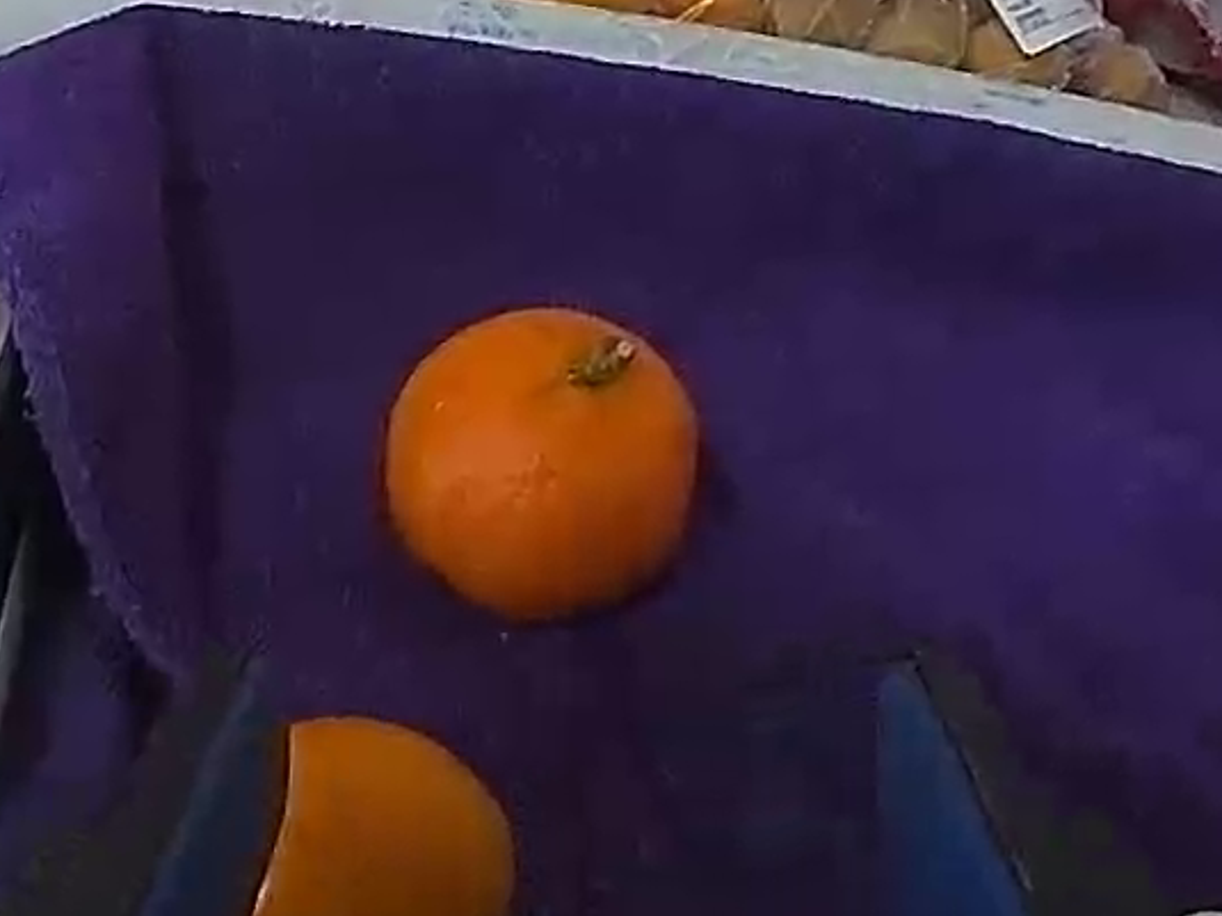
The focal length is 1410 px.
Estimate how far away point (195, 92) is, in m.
0.22
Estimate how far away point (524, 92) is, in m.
0.24
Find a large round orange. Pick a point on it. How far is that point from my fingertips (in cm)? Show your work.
Where the fingertips would meet: at (580, 680), depth ~ 13.1 cm
Large round orange: at (549, 428), depth ~ 17.6 cm
Forward = object depth - fingertip depth = 17.6 - 13.1 = 4.5 cm
Right of the fingertips ~ -0.4 cm
Down from the fingertips ~ -2.1 cm
Total distance = sqrt(forward**2 + right**2 + down**2) = sqrt(4.5**2 + (-0.4)**2 + (-2.1)**2) = 5.0 cm
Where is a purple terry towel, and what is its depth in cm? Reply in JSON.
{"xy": [1120, 428], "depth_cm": 24.7}
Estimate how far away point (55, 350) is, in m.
0.17
